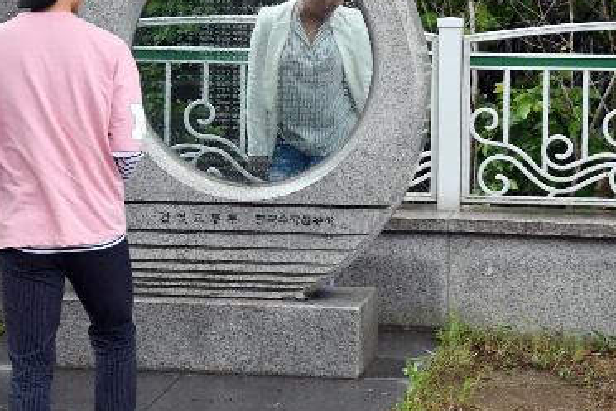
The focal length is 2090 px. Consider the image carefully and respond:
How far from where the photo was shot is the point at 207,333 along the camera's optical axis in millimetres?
8150

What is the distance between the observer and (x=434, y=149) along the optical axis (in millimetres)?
8967

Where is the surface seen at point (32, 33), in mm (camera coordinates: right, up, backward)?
(-811, 503, -6099)

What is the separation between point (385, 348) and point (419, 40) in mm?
1357

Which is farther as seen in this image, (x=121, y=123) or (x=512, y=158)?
(x=512, y=158)

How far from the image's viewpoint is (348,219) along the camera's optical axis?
8065 mm

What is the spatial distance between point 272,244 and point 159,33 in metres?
0.96

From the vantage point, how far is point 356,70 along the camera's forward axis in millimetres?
8109

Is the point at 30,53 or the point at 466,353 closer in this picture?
the point at 30,53

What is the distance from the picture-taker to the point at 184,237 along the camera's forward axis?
8.13 meters

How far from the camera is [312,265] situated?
8107mm

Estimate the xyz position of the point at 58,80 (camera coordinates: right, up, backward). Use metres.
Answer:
(-0.73, 0.36, -6.07)

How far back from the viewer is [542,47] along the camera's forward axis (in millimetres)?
11018

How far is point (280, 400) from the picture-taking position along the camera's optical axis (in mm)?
7738

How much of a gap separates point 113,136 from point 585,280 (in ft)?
10.3

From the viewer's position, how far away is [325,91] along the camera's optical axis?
8.15 meters

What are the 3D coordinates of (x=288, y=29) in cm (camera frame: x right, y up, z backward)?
(-7, 69, -811)

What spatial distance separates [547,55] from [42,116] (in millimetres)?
3315

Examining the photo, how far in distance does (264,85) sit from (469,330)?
1479mm

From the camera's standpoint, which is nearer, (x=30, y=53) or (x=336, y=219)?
(x=30, y=53)

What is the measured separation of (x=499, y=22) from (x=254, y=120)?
11.2 ft
